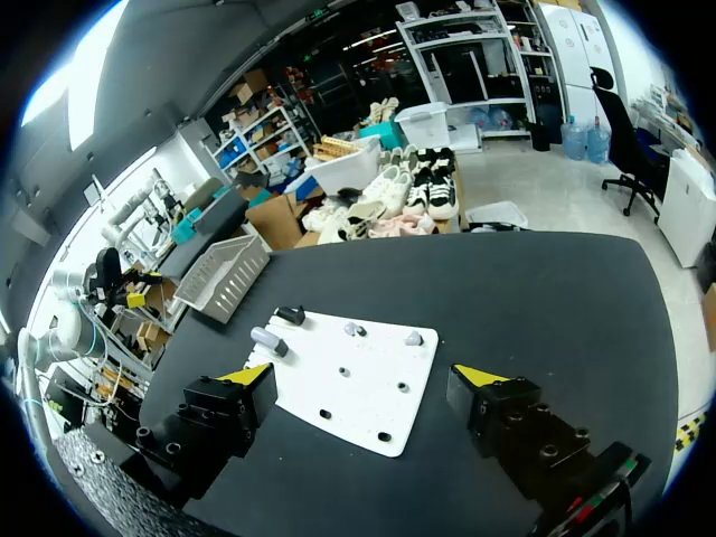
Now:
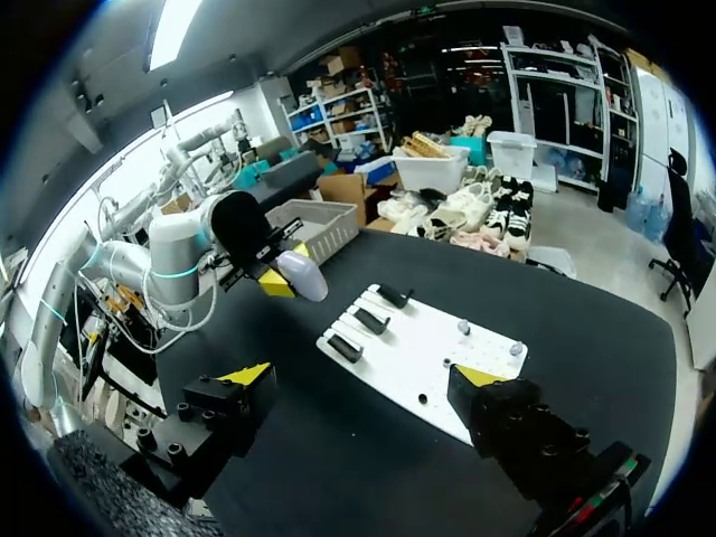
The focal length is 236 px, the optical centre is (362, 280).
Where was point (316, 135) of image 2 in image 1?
[244, 167]
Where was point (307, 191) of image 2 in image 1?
[239, 228]
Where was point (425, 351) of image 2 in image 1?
[324, 364]
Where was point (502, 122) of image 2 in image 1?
[418, 99]
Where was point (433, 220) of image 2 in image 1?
[350, 219]
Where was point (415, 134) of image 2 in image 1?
[323, 139]
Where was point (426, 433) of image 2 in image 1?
[339, 448]
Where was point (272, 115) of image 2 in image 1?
[198, 159]
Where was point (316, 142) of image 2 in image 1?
[245, 174]
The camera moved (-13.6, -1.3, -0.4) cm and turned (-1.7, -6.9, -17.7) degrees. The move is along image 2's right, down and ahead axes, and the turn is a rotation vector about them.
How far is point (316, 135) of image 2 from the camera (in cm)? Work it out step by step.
Same point in image 1: (244, 167)
Lens distortion: too large to triangulate
Depth: about 397.2 cm
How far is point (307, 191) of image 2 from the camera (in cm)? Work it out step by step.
Same point in image 1: (239, 228)
Lens distortion: too large to triangulate
Depth: about 150.4 cm
